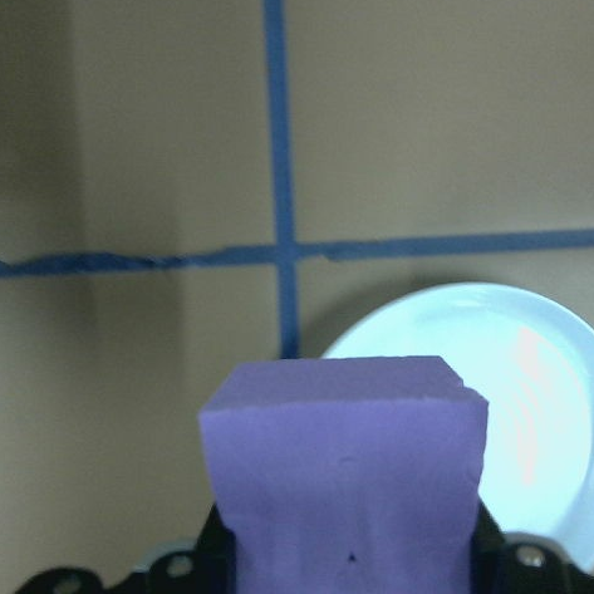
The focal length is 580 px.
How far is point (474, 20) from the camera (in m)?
0.280
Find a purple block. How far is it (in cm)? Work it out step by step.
Position in the image: (344, 462)
Endpoints: (210, 475), (480, 475)
Span in pixels = 480 - 210 = 270 px
True span: about 5.7 cm
Distance = focal length * true span / span in pixels = 580 * 5.7 / 270 = 12.2 cm
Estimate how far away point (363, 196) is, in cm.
28.5
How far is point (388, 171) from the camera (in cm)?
28.5
